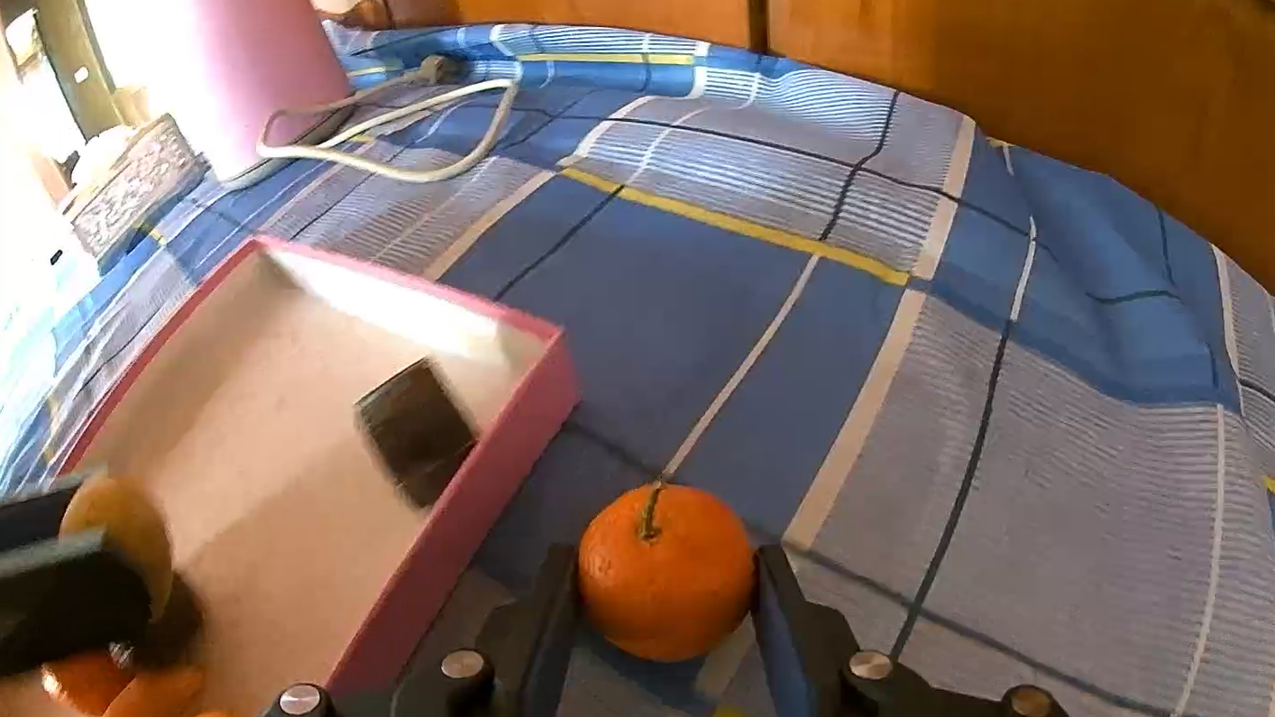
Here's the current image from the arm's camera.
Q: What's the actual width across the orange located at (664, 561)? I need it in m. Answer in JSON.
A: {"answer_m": 0.035}
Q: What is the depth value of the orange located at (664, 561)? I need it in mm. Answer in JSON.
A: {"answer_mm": 103}
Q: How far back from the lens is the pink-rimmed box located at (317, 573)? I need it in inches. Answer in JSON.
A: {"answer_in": 5.3}
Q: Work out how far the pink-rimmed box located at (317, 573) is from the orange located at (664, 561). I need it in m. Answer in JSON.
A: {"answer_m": 0.107}
